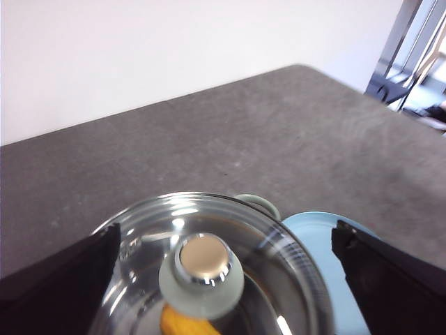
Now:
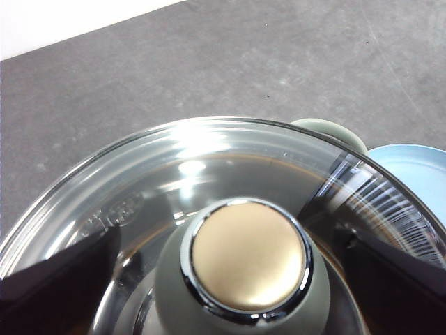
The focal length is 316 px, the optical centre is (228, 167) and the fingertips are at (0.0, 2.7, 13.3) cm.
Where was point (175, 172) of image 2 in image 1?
[164, 226]
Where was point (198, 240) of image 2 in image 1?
[183, 251]
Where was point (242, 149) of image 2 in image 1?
[206, 212]
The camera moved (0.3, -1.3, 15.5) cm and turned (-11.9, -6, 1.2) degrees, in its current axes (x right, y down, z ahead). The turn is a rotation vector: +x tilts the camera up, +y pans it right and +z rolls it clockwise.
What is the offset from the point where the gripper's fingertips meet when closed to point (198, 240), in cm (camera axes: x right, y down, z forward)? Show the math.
In image 1: (183, 251)
Lens distortion: small
Without the rotation = (183, 251) rotated by (11.9, 6, -1.2) degrees = (218, 184)
Shift in y = 184 − 240 = -56 px
Pixels from centre = 184 − 167 = 17 px
Depth = (focal length × move down − pixels from centre × move ahead) / shift = (316 × (-1.3) − 17 × 15.5) / (-56) = (-410.8 − 263.5) / (-56) = -674.3 / (-56) = 12.0 cm
Right of the camera = (x − centre x) × depth / focal length = (198 − 228) × 12.0 / 316 = -1.1 cm
Down from the camera = (y − centre y) × depth / focal length = (240 − 167) × 12.0 / 316 = 2.8 cm
Offset = (right, down, depth) − fingertips = (-1.1, 2.8, 12.0) − (0.0, 2.7, 13.3) = (-1.1, 0.1, -1.3) cm
Is that point where the fingertips would close? yes
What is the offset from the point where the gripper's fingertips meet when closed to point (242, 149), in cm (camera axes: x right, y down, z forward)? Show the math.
In image 1: (206, 212)
Lens distortion: small
Without the rotation = (206, 212) rotated by (11.9, 6, -1.2) degrees = (240, 146)
Shift in y = 146 − 149 = -3 px, too small to triangulate
Depth ≈ 22.2 cm
Right of the camera = (x − centre x) × depth / focal length = (242 − 228) × 22.2 / 316 = 1.0 cm
Down from the camera = (y − centre y) × depth / focal length = (149 − 167) × 22.2 / 316 = -1.3 cm
Offset = (right, down, depth) − fingertips = (1.0, -1.3, 22.2) − (0.0, 2.7, 13.3) = (1.0, -4.0, 8.9) cm
Is that point where the fingertips would close? no
